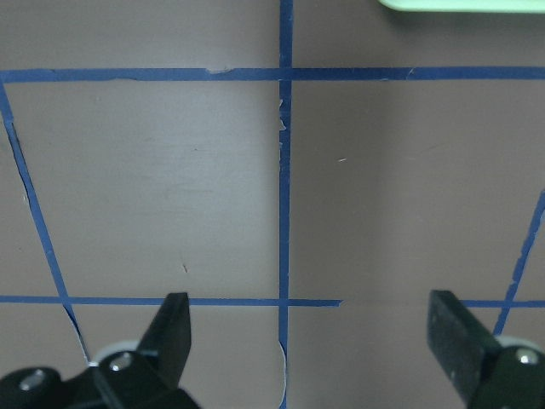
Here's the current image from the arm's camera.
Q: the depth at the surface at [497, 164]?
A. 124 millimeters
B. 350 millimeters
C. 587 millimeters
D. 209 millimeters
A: B
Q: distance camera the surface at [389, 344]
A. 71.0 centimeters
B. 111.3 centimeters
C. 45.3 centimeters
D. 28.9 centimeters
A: C
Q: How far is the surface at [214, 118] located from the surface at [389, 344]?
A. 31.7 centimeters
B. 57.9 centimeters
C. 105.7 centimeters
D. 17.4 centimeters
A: A
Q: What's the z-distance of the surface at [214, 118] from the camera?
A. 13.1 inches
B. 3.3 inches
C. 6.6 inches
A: A
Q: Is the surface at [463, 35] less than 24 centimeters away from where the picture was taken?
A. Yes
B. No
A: B
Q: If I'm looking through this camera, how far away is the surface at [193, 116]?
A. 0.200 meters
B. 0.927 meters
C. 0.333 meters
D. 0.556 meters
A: C
